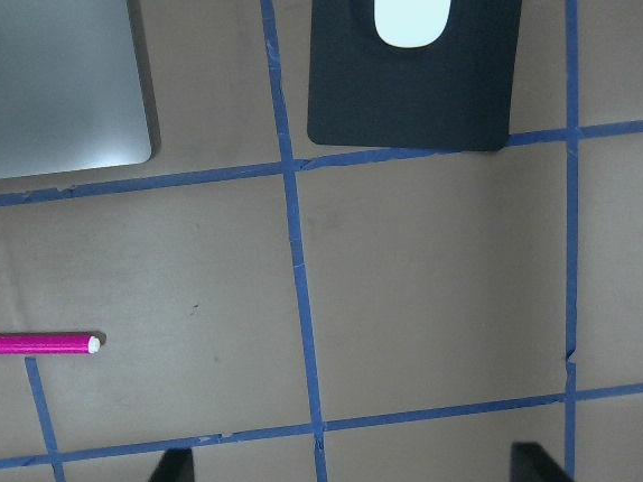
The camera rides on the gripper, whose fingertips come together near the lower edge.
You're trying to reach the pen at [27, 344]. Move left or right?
left
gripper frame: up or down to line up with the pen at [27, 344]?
down
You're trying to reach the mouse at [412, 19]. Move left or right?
right
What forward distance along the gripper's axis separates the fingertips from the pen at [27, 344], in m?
around 0.284 m
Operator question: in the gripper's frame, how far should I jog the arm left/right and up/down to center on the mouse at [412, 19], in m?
right: 0.066 m, up: 0.228 m
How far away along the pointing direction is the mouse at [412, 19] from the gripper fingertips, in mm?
around 261 mm
